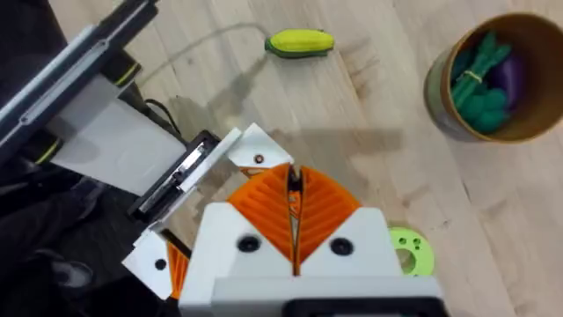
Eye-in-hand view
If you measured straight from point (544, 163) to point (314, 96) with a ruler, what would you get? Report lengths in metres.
roughly 0.335 metres
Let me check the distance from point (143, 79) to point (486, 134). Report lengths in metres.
roughly 0.475 metres
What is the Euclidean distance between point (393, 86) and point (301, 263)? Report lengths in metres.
roughly 0.387 metres
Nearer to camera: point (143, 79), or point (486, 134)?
point (486, 134)
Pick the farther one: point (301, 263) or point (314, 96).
point (314, 96)
